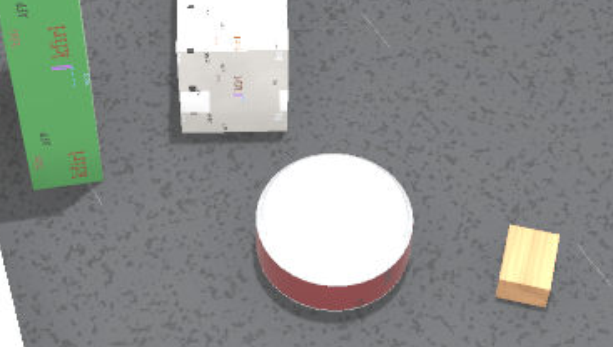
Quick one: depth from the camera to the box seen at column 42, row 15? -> 831mm
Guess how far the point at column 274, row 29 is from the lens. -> 923mm
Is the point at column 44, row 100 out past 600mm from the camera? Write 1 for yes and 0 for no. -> 1
